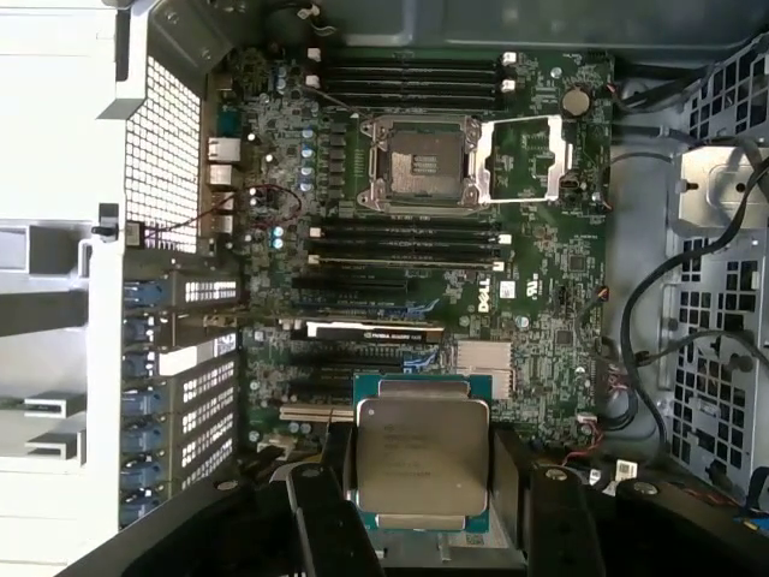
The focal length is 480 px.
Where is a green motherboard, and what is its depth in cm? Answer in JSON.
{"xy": [430, 241], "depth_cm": 37.1}
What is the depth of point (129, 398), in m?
0.256
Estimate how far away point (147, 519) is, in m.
0.089
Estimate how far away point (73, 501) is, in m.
0.416
